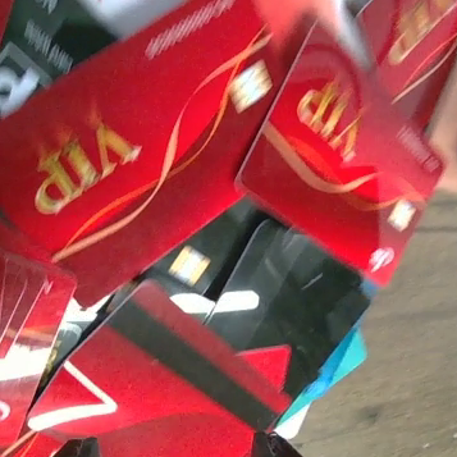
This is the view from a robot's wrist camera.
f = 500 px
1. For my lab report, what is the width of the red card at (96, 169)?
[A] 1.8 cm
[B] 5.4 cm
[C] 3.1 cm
[B]
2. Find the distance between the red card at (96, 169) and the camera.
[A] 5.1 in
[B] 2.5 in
[A]
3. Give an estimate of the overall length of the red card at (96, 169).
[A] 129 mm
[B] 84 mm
[B]
